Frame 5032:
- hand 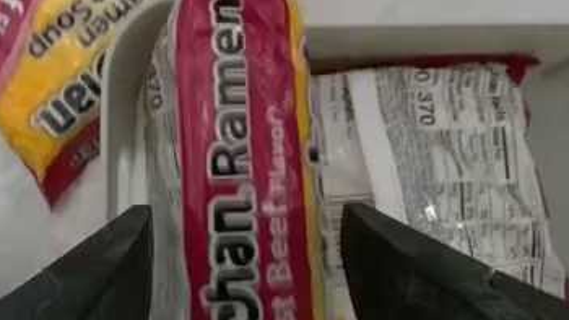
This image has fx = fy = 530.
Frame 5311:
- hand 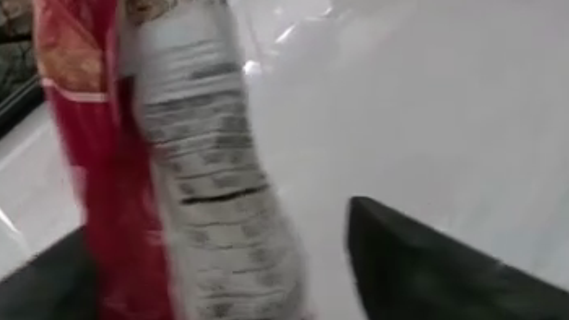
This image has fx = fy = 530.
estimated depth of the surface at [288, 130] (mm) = 320
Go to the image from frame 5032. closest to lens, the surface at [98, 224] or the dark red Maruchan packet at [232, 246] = dark red Maruchan packet at [232, 246]
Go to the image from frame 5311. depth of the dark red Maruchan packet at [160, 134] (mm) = 81
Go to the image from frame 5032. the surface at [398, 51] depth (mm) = 190
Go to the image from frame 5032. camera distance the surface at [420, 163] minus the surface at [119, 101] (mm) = 49
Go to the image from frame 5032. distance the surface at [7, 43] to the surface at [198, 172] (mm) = 121
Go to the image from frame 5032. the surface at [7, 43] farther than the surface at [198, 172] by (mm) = 75
